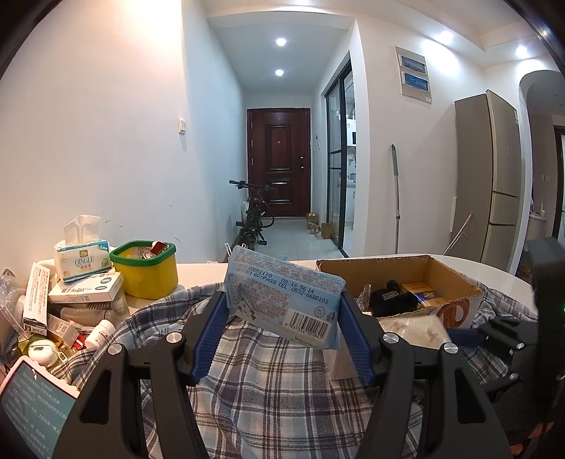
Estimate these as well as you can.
I'm curious how wide the light blue tissue packet located at column 291, row 300 is. Report lengths in centimeters. Answer: Roughly 3.8 cm.
what is distance of the yellow tub located at column 154, row 278 to the camera
Report lengths in centimeters. Answer: Roughly 34.2 cm.
Which has the larger depth value, the plaid cloth located at column 267, row 399 or the tissue box located at column 95, row 252? Answer: The tissue box.
